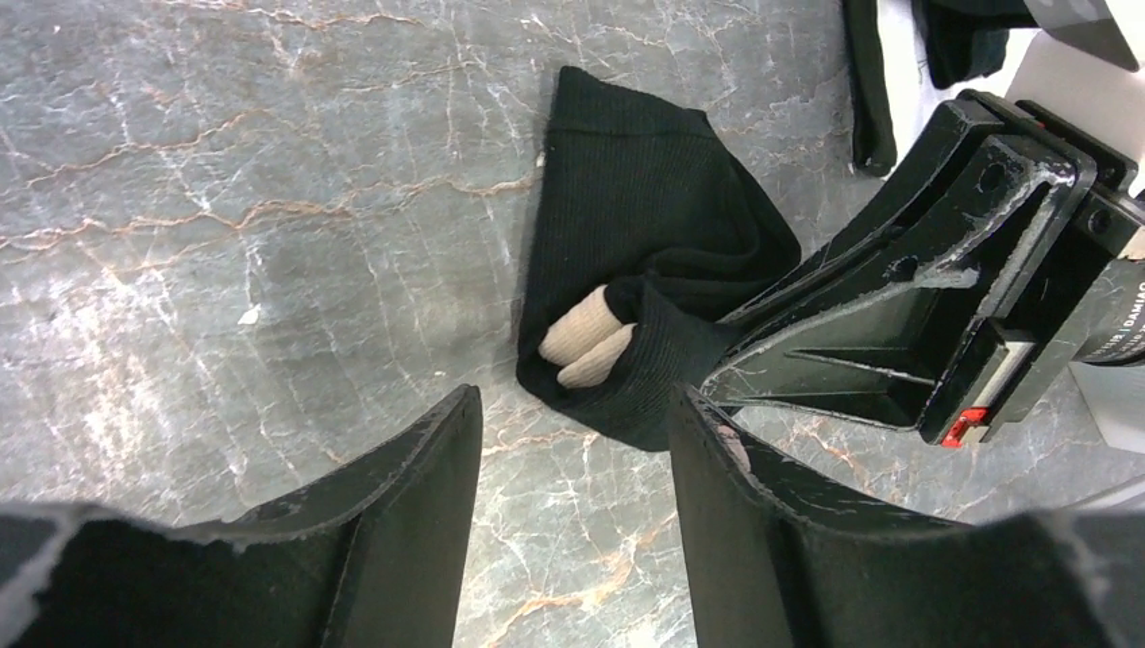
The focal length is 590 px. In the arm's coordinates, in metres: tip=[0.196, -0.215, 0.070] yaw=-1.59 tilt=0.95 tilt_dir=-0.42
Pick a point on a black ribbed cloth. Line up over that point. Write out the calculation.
Black ribbed cloth: at (662, 226)
Where the gripper would land: (489, 374)
Error right in the image ~ 0.064 m
Error up in the image ~ 0.054 m
Image right, in the arm's axes = (cos(yaw), sin(yaw)) = (cos(-1.59), sin(-1.59)) = (-0.019, -1.000)
Image up, in the arm's axes = (-sin(yaw), cos(yaw)) = (1.000, -0.019)
Move = error right * image right + error up * image up = 0.064 * (-0.019, -1.000) + 0.054 * (1.000, -0.019) = (0.053, -0.065) m
Goal = tip + move = (0.196, -0.215) + (0.053, -0.065) = (0.249, -0.280) m
Distance to move = sqrt(0.053**2 + (-0.065)**2) = 0.084 m
Already lined up (within 0.02 m)? 0.084 >= 0.02, so no
